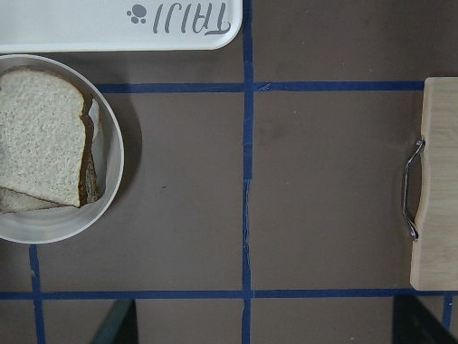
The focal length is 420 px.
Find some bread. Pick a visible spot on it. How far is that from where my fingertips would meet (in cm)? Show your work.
Where the fingertips would meet: at (262, 309), depth: about 16.0 cm
Bread: at (39, 137), depth: about 41.6 cm
Ahead = object depth - fingertip depth = 41.6 - 16.0 = 25.6 cm
Right of the fingertips: about -20.5 cm
Down from the fingertips: about -7.5 cm
Distance = sqrt(ahead^2 + right^2 + down^2) = sqrt(25.6^2 + (-20.5)^2 + (-7.5)^2) = 33.6 cm
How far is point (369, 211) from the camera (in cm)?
47.3
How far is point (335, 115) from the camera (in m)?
0.455
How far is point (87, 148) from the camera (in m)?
0.417
